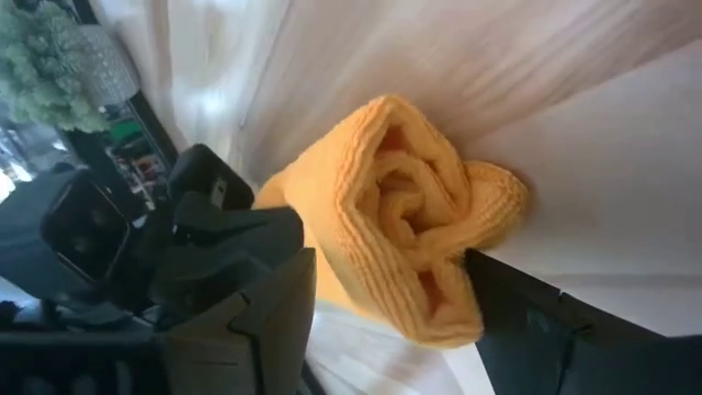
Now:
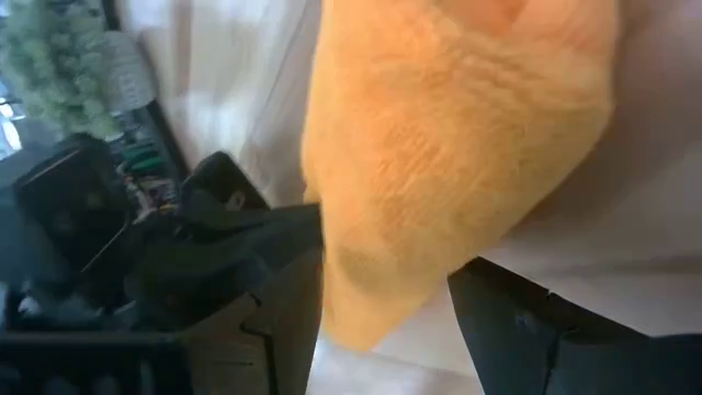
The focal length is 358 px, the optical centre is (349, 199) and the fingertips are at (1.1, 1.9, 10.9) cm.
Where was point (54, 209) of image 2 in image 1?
[69, 234]
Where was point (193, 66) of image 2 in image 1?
[173, 56]
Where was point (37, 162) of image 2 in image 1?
[49, 202]
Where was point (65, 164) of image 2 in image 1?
[68, 196]
